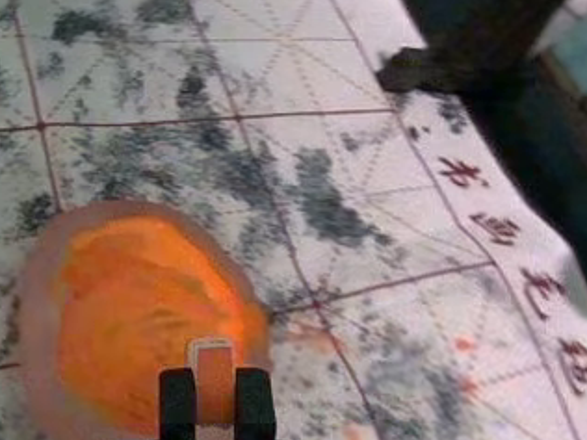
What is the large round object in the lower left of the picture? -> It looks like a shallow dish with orange paint in it.
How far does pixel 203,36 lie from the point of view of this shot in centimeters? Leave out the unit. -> 37.3
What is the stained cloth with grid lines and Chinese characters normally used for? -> It is normally laid under paper for brush calligraphy or ink painting.
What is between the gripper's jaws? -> A small block-like object with an orange end
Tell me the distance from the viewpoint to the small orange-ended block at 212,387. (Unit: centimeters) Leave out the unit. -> 15.6
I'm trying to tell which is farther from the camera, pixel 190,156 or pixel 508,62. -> pixel 508,62
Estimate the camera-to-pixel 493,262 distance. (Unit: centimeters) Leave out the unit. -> 36.8
